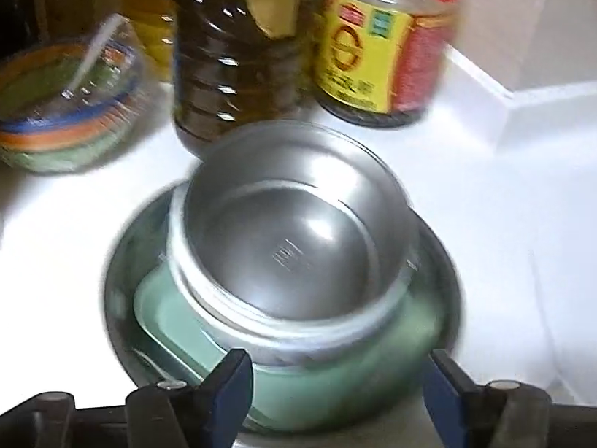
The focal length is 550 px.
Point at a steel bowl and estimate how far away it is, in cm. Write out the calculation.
Position in the image: (293, 228)
Edges: (217, 144), (367, 336)
Size in the image = √((367 - 217)² + (336 - 144)²) = 244 px
Actual size ≈ 12.1 cm
Depth = focal length × actual size / size in the image = 550 × 12.1 / 244 = 27.3 cm
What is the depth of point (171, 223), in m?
0.240
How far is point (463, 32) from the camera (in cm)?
49.8
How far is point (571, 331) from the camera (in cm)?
36.5
